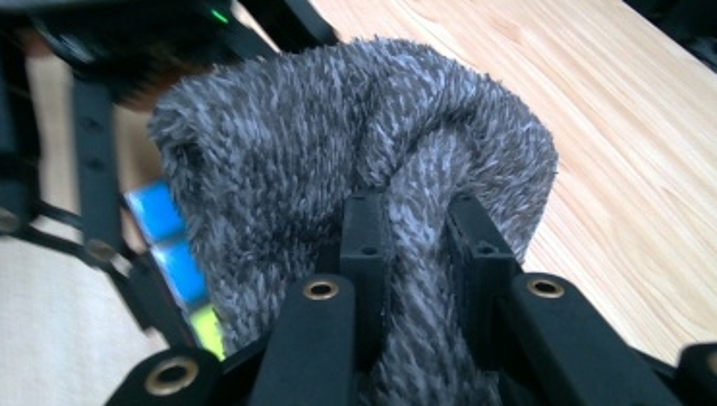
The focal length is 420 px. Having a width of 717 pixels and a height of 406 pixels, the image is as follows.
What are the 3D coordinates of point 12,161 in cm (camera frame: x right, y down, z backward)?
(-8.1, -1.0, -10.1)

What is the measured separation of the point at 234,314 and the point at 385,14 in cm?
33.4

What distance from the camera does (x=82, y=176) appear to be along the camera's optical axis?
0.361 ft

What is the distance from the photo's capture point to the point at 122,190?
0.117 m

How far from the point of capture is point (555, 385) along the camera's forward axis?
0.170 feet

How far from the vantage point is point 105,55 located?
0.104 m

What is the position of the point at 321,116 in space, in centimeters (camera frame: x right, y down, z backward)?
(-0.8, -1.8, -9.0)

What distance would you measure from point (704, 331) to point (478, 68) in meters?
0.232

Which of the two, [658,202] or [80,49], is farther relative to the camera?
[658,202]

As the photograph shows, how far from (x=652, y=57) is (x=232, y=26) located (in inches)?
16.74

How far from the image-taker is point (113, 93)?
0.371ft

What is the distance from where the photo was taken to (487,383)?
77mm

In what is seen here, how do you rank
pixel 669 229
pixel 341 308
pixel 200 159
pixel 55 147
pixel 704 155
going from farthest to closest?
1. pixel 704 155
2. pixel 669 229
3. pixel 55 147
4. pixel 200 159
5. pixel 341 308

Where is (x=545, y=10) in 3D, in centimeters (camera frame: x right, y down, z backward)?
(18.8, -19.3, -40.7)

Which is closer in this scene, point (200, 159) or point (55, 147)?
point (200, 159)

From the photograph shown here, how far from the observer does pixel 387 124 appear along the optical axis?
0.300ft

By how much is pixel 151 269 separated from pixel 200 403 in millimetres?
75

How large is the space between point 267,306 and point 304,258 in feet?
0.040

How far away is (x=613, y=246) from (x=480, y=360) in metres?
0.225

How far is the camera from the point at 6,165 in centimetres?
10.1

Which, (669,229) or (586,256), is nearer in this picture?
(586,256)

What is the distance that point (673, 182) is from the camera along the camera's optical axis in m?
0.295

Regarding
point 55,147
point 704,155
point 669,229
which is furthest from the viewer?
point 704,155
